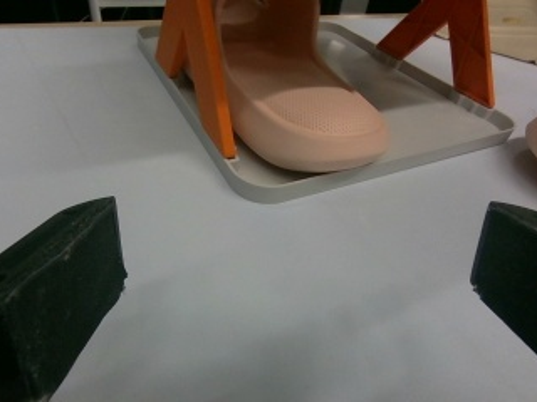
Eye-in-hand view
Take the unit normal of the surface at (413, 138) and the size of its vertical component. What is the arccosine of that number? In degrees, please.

1 degree

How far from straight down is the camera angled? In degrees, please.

49 degrees

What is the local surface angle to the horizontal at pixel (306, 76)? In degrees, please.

7 degrees

